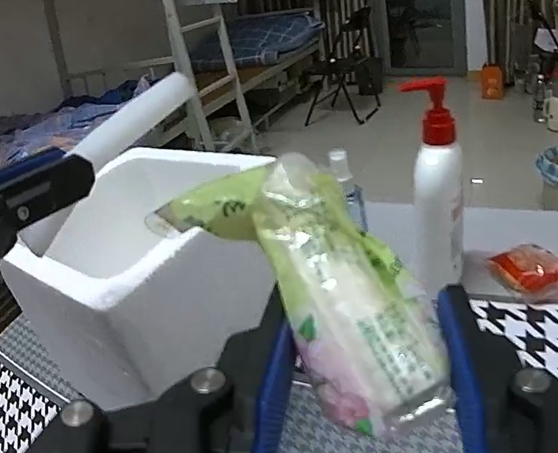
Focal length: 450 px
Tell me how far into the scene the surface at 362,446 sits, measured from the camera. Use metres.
About 0.292 metres from the camera.
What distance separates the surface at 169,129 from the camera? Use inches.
Estimated at 80.2 inches.
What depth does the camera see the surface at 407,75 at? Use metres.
Maybe 3.838 metres.
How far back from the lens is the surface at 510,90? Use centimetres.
310.8 centimetres from the camera.
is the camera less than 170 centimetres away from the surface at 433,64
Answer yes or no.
no
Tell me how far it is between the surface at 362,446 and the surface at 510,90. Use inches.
It's about 139.1 inches.
